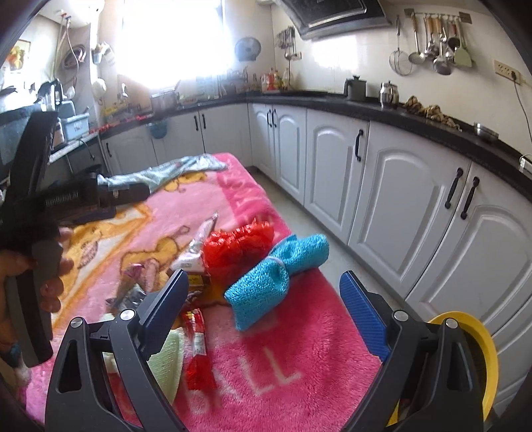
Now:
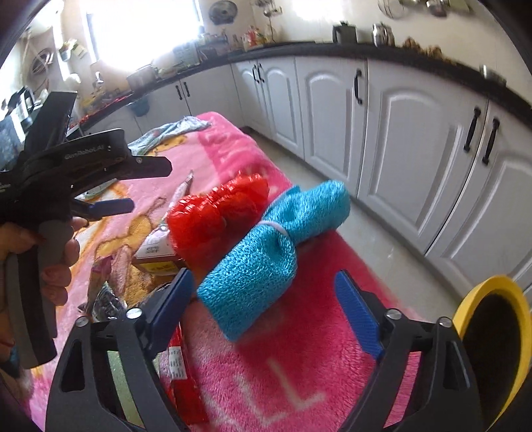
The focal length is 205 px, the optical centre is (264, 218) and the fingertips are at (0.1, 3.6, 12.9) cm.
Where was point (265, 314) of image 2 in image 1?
[265, 316]
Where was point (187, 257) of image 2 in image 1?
[213, 274]
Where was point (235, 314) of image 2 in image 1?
[248, 311]
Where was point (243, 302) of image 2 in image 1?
[254, 304]
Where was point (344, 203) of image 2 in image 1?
[325, 250]
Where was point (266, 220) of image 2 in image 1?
[272, 256]
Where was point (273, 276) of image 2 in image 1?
[273, 291]
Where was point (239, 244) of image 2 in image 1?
[253, 269]
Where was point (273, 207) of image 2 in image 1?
[277, 248]
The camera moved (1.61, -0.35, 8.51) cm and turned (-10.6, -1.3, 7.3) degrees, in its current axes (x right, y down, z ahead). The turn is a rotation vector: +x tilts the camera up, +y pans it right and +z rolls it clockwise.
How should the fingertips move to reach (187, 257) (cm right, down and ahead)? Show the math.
Match in image 1: (213, 274)
Lens distortion: too large to triangulate
Estimated depth ~ 16.5 cm
Right of the camera ~ -6.7 cm
Down from the camera ~ 3.4 cm
From the fingertips = (right, down, depth) - fingertips = (-6.7, 3.4, 16.5) - (0.1, 3.6, 12.9) = (-6.8, -0.2, 3.6) cm
Between the fingers? no
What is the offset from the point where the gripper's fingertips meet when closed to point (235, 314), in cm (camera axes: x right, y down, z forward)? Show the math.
Match in image 1: (248, 311)
Lens distortion: small
Without the rotation = (248, 311) rotated by (10.6, 1.3, -7.3) degrees = (262, 269)
Parallax in y = 269 - 314 = -45 px
Pixels from centre = 269 - 218 = 51 px
Depth = (focal length * move down - pixels from centre * move ahead) / parallax = (205 * (-0.35) - 51 * 8.51) / (-45) = (-71.75 - 434.01) / (-45) = -505.76 / (-45) = 11.2 cm
Right of the camera ~ -1.8 cm
Down from the camera ~ 5.8 cm
From the fingertips = (right, down, depth) - fingertips = (-1.8, 5.8, 11.2) - (0.1, 3.6, 12.9) = (-1.9, 2.2, -1.7) cm
Between the fingers? maybe
